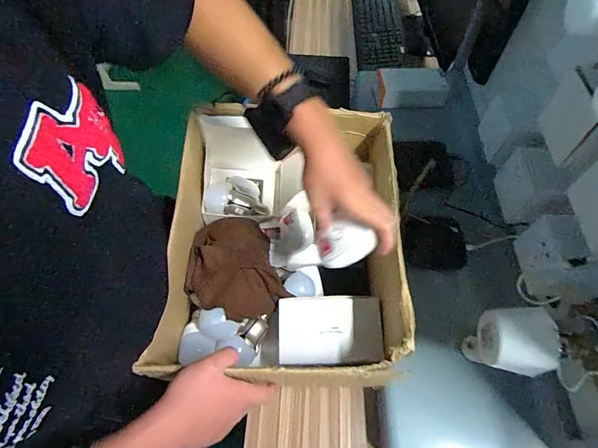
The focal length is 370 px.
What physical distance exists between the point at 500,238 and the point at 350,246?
1.174 ft

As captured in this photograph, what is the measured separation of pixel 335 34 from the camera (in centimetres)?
137.5

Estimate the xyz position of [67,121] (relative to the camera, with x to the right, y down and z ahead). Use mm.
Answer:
(-151, -67, 241)

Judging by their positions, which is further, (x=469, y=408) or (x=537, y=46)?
(x=537, y=46)

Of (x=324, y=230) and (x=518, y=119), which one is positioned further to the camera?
(x=518, y=119)

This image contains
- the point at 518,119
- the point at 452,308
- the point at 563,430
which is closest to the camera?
the point at 563,430

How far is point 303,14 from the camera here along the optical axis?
1.361 meters

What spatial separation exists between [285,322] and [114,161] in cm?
33.8

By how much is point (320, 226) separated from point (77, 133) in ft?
0.882

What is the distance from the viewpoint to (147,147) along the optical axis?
0.478 metres

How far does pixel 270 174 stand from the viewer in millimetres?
702

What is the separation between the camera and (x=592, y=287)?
1.431 feet

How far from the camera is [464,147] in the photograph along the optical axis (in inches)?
29.27

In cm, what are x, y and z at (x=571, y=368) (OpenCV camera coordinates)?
(32.1, 17.1, 43.4)

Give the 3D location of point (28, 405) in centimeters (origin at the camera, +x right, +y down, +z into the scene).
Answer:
(-16.5, 11.0, 22.4)

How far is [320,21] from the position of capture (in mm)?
1362

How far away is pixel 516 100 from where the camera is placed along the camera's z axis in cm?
70.2

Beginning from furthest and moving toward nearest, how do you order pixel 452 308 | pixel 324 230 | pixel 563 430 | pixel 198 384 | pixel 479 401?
pixel 452 308 → pixel 479 401 → pixel 563 430 → pixel 324 230 → pixel 198 384

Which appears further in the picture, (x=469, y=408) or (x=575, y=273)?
(x=469, y=408)

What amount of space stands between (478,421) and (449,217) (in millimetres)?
340

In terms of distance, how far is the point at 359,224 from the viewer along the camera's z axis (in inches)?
16.77

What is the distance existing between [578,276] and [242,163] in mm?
540

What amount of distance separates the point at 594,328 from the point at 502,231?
0.791ft
